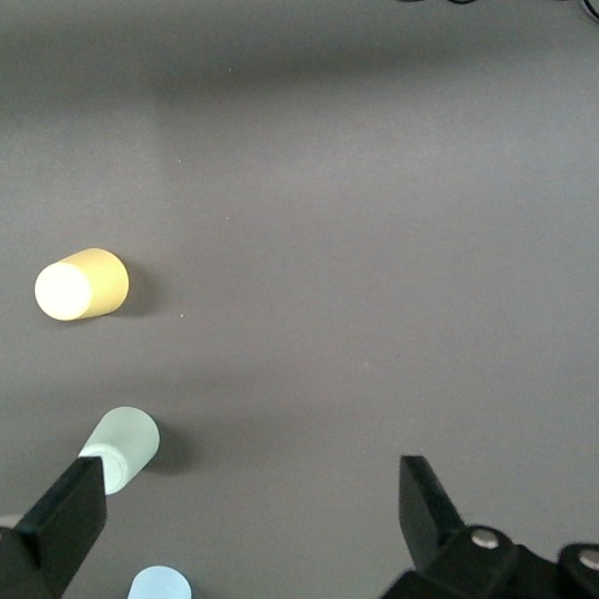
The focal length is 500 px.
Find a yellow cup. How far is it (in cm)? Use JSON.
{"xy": [85, 285], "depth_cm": 48.7}
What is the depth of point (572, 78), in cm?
52.4
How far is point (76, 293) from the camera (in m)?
0.49
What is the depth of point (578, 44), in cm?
51.9
